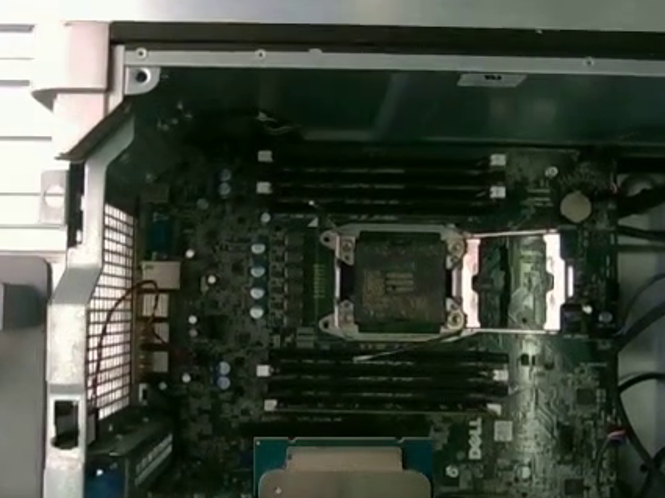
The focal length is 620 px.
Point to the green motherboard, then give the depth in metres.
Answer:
[224,353], 0.395 metres

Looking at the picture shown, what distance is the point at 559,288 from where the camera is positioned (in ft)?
1.191

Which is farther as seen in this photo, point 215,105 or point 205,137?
point 205,137

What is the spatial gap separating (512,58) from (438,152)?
148 millimetres

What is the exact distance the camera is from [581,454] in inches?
15.72

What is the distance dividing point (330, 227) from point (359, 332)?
70 mm

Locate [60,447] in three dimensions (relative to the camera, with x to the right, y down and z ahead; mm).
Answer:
(-110, 80, 243)

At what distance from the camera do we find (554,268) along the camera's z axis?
1.203 feet

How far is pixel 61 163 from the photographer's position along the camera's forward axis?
422 mm

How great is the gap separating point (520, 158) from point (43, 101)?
0.952ft

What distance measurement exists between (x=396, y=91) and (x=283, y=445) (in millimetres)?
216

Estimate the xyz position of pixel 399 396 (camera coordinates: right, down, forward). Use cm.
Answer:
(4.3, 9.5, 39.6)

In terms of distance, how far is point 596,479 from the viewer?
38.7 cm

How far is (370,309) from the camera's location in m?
0.400

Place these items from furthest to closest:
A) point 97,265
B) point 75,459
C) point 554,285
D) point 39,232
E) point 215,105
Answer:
point 39,232, point 554,285, point 215,105, point 97,265, point 75,459

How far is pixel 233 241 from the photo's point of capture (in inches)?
15.85

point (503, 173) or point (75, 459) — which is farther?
point (503, 173)

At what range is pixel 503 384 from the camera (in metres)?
0.391
